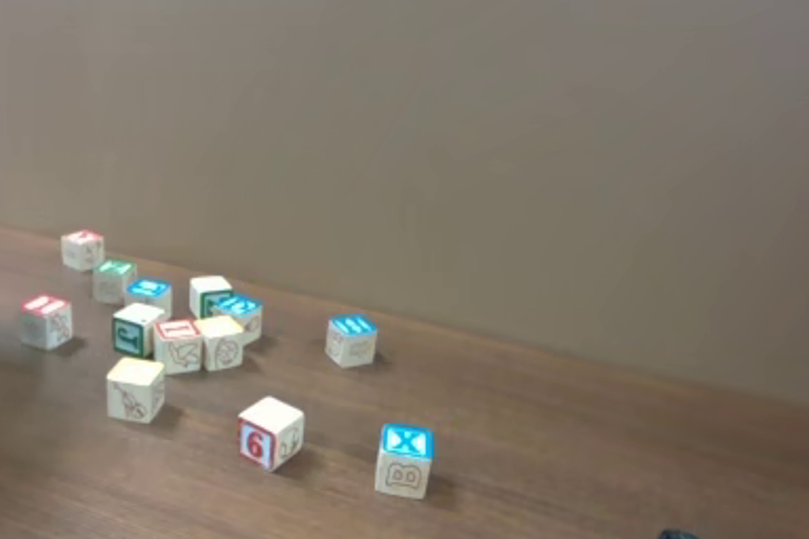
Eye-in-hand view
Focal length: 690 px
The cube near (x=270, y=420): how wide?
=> 37 mm
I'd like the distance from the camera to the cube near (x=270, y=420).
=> 413 mm
